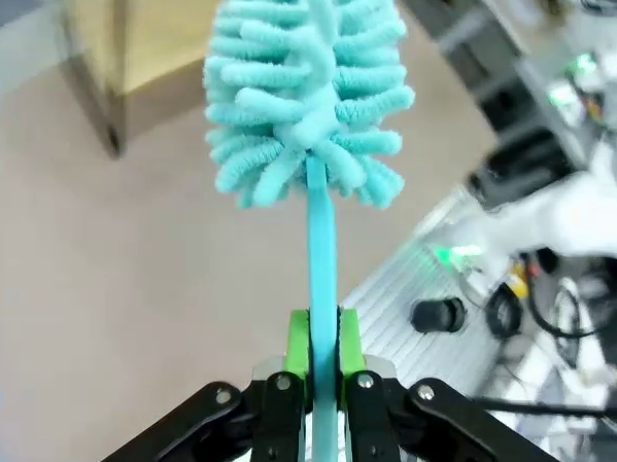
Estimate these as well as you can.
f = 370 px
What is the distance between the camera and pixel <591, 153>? about 153.3 centimeters
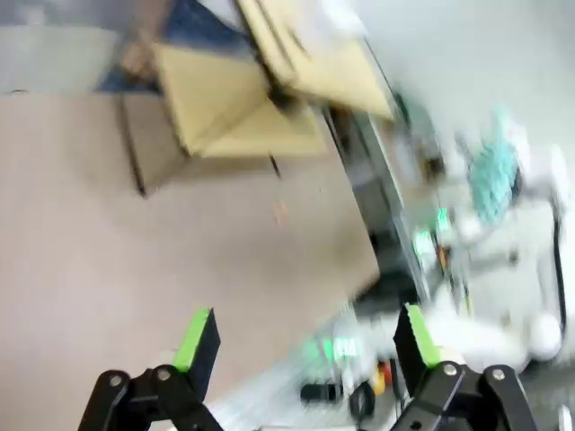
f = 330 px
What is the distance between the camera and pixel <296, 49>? about 38.8 centimeters
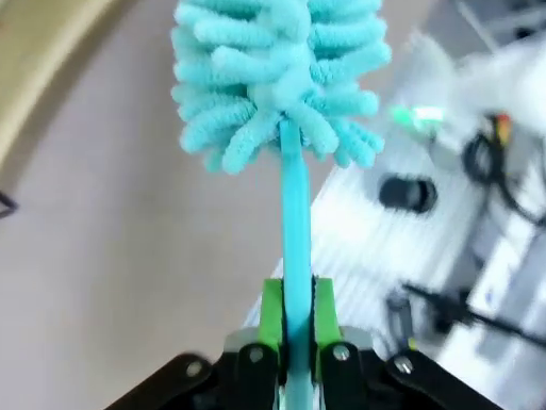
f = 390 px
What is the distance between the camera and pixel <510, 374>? about 87.1 centimeters
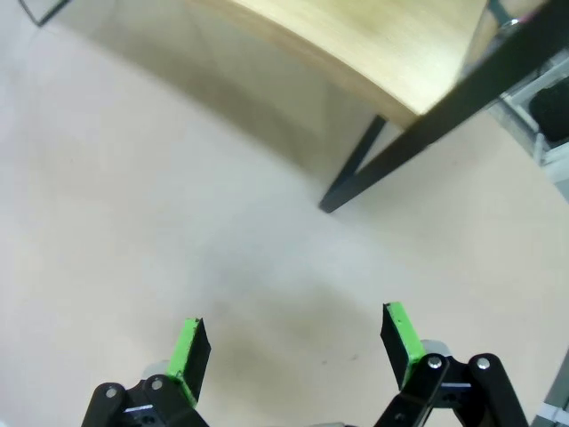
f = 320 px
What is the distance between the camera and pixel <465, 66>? about 11.3 centimeters
